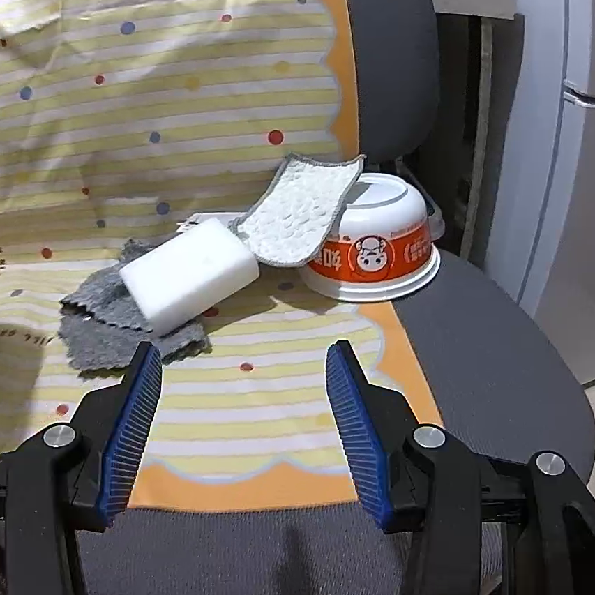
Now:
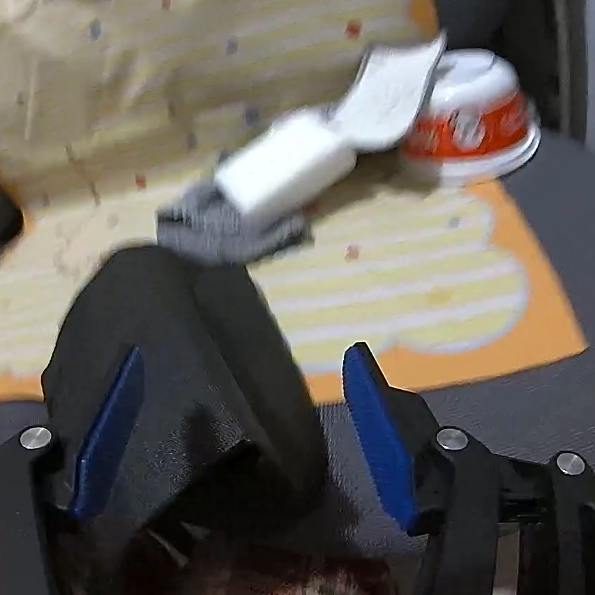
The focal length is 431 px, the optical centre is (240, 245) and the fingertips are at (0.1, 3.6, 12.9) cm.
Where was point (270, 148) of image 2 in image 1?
[178, 254]
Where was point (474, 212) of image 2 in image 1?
[367, 337]
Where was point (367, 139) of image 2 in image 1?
[273, 254]
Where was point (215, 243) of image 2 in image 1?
[115, 341]
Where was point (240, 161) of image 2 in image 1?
[147, 261]
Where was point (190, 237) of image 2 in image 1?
[91, 330]
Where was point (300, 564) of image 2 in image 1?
out of view
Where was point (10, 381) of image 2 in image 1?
out of view
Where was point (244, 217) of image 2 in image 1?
[146, 321]
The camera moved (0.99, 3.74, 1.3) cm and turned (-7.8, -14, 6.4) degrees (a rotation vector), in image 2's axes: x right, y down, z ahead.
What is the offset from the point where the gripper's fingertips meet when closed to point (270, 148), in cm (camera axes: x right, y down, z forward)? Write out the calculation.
Same point in image 1: (178, 254)
Lens distortion: small
Corrected for the turn = (178, 254) rotated by (7.8, 14, -6.4) degrees = (282, 196)
Disparity in y = 196 - 148 = 48 px
Pixels from centre = 196 - 245 = -49 px
Depth = (focal length * move down - pixels from centre * move ahead) / disparity = (431 * 3.74 - (-49) * 1.3) / 48 = (1611.94 - (-63.7)) / 48 = 1675.64 / 48 = 34.9 cm
Right of the camera = (x - centre x) * depth / focal length = (270 - 240) * 34.9 / 431 = 2.4 cm
Down from the camera = (y - centre y) * depth / focal length = (148 - 245) * 34.9 / 431 = -7.9 cm
From the fingertips = (right, down, depth) - fingertips = (2.4, -7.9, 34.9) - (0.1, 3.6, 12.9) = (2.3, -11.5, 22.0) cm
If I closed now, would that point be between the fingertips? no
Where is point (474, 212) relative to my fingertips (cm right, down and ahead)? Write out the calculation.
Same point in image 1: (367, 337)
Lens distortion: too large to triangulate
Depth: about 28.2 cm
Right of the camera: about 17.1 cm
Down from the camera: about -2.4 cm
From the fingertips = (right, down, depth) - fingertips = (17.1, -2.4, 28.2) - (0.1, 3.6, 12.9) = (17.0, -6.0, 15.3) cm
If I closed now, would that point be between the fingertips? no
